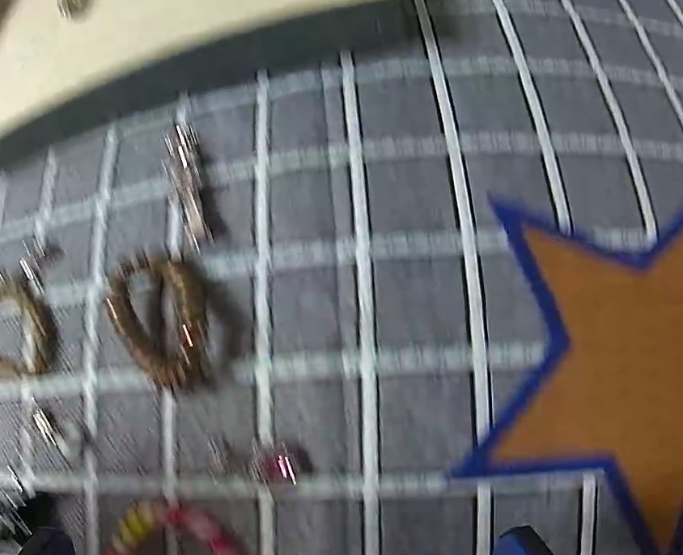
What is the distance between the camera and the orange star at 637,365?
16.1 centimeters.
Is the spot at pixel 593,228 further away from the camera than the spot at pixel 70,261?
No.
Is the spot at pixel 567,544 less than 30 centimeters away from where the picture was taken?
Yes.
